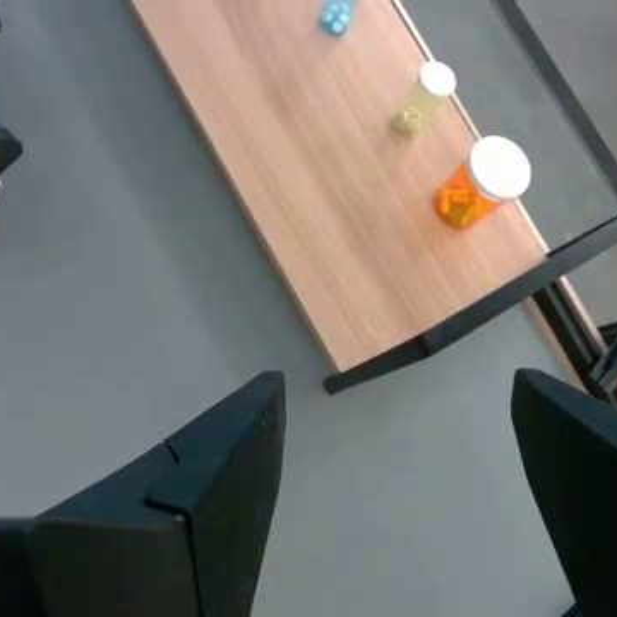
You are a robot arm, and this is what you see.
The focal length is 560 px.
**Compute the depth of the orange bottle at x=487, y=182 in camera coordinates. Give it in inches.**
14.3

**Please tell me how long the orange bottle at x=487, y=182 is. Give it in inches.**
2.8

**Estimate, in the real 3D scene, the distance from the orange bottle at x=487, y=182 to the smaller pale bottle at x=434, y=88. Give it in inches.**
2.9

